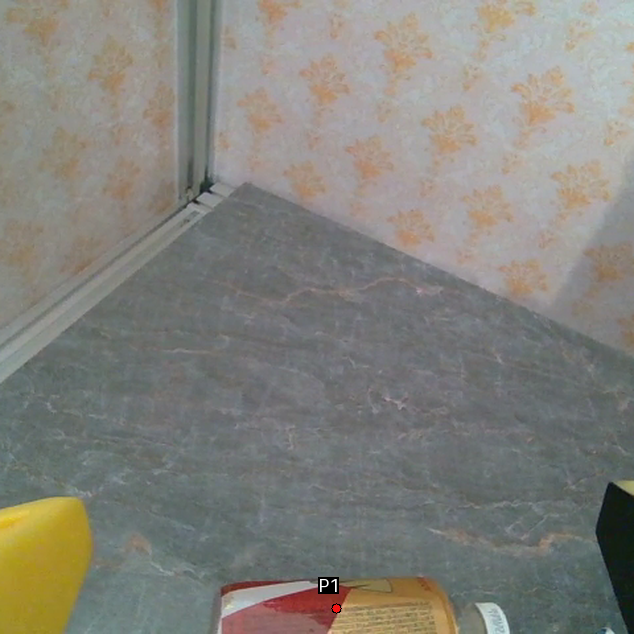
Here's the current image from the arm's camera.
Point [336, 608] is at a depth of 294 millimetres.
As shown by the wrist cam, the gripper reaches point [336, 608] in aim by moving down.
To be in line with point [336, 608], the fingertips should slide 3 millimetres to the left.
